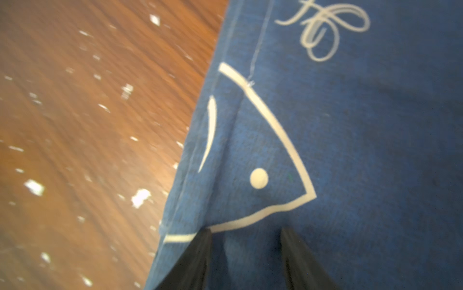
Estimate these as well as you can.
### How far is the pillowcase @ column 351, row 151 displaced vertically from the end effector's aim, in the end effector frame? Measure in m.
Moving 0.043 m up aligns it.

### In image terms, is the pillowcase @ column 351, row 151 left of the end effector?
no

### Camera-to-pillowcase @ column 351, row 151 range? Measure in m.
Depth: 0.093 m.

